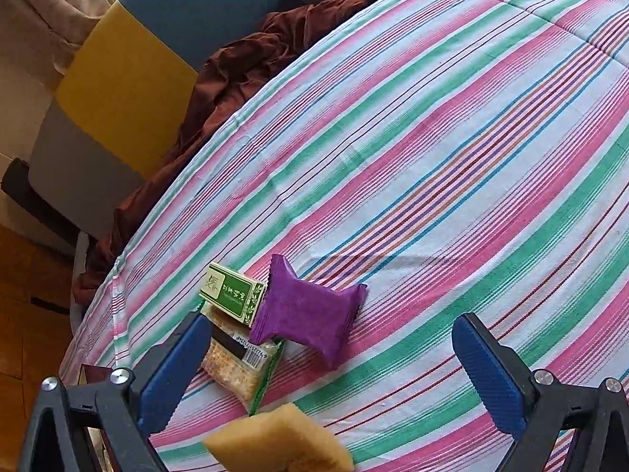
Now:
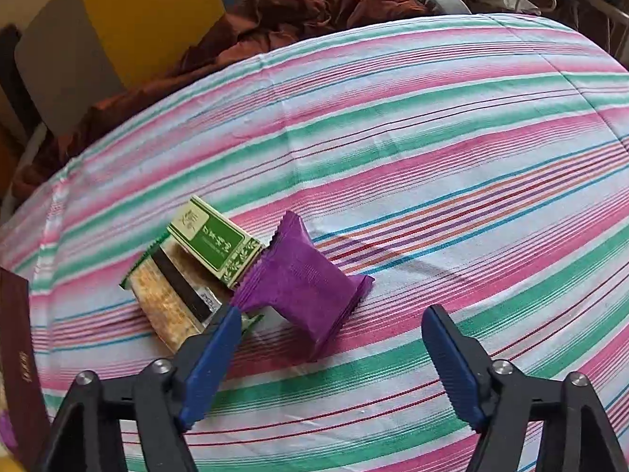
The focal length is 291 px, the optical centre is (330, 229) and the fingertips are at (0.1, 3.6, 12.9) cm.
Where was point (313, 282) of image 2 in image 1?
[302, 308]
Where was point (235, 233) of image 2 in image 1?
[245, 283]
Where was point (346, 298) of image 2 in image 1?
[341, 311]
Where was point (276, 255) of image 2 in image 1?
[272, 293]
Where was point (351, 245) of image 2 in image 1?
[342, 261]
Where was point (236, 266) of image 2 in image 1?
[251, 310]
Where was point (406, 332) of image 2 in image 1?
[404, 325]
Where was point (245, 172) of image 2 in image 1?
[249, 227]
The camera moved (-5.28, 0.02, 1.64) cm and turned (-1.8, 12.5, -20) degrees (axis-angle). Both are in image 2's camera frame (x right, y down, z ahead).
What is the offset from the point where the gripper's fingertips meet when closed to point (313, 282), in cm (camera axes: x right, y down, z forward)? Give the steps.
Same point in image 1: (302, 308)
Lens distortion: small
Corrected for the turn = (302, 308) rotated by (1.8, -12.5, 20) degrees = (212, 276)
Shift in x = 212 − 313 = -101 px
Pixels from centre = 212 − 330 = -118 px
Depth = (focal length × move right − pixels from centre × move ahead) / shift = (291 × (-5.28) − (-118) × 1.64) / (-101) = (-1536.48 − (-193.52)) / (-101) = -1342.96 / (-101) = 13.3 cm
Right of the camera = (x − centre x) × depth / focal length = (313 − 330) × 13.3 / 291 = -0.8 cm
Down from the camera = (y − centre y) × depth / focal length = (282 − 229) × 13.3 / 291 = 2.4 cm
From the fingertips = (right, down, depth) − fingertips = (-0.8, 2.4, 13.3) − (0.1, 3.6, 12.9) = (-0.9, -1.2, 0.4) cm
If I closed now, would that point be between the fingertips? maybe
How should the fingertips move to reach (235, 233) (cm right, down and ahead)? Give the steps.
Same point in image 1: (245, 283)
Lens distortion: small
Corrected for the turn = (245, 283) rotated by (1.8, -12.5, 20) degrees = (158, 232)
Shift in x = 158 − 235 = -77 px
Pixels from centre = 158 − 330 = -172 px
Depth = (focal length × move right − pixels from centre × move ahead) / shift = (291 × (-5.28) − (-172) × 1.64) / (-77) = (-1536.48 − (-282.08)) / (-77) = -1254.4 / (-77) = 16.3 cm
Right of the camera ≈ -5.6 cm
Down from the camera ≈ 0.2 cm
From the fingertips = (right, down, depth) − fingertips = (-5.6, 0.2, 16.3) − (0.1, 3.6, 12.9) = (-5.7, -3.4, 3.4) cm
If I closed now, would that point be between the fingertips? no
